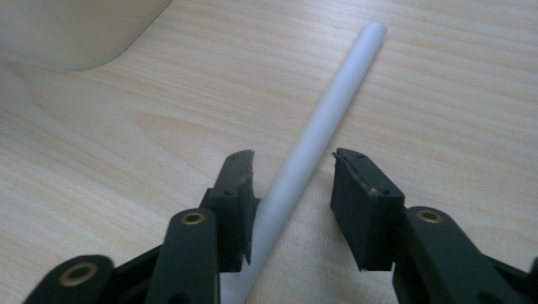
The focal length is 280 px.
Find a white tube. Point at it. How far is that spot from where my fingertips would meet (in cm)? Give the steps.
Where the fingertips would meet: pixel (290, 173), depth: about 11.2 cm
White tube: pixel (317, 141), depth: about 11.8 cm
Ahead = object depth - fingertip depth = 11.8 - 11.2 = 0.6 cm
Right of the fingertips: about 1.2 cm
Down from the fingertips: about -1.3 cm
Total distance = sqrt(ahead^2 + right^2 + down^2) = sqrt(0.6^2 + 1.2^2 + (-1.3)^2) = 1.9 cm
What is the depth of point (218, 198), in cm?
7.0
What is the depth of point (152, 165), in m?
0.121
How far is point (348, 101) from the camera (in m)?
0.130
